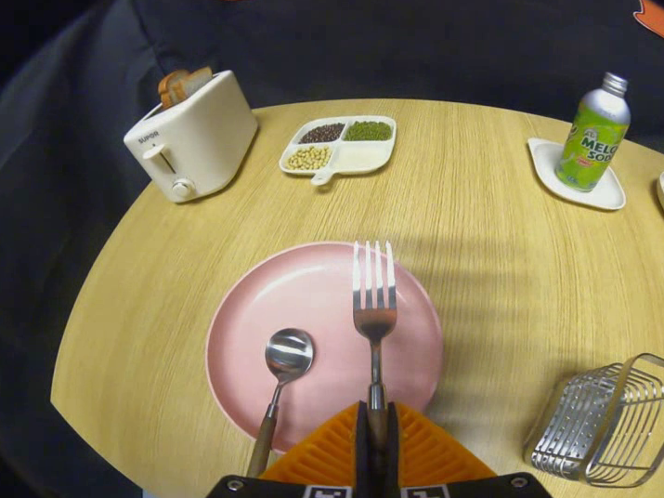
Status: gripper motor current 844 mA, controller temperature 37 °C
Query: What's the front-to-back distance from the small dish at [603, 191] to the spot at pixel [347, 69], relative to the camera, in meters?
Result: 0.301 m
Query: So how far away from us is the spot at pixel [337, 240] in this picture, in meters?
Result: 0.334 m
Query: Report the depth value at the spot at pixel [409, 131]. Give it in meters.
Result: 0.445 m
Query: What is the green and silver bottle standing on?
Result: A small white dish
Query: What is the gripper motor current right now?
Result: 844 mA
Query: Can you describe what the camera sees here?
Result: A gripper with orange fingers holds a fork over a pink plate that has a spoon resting on it, on a light wooden table. Around the plate are a white toaster with bread in it, a divided dish of beans, a green and silver bottle on a small white dish, and a metal basket.
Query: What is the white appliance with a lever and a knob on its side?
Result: A toaster
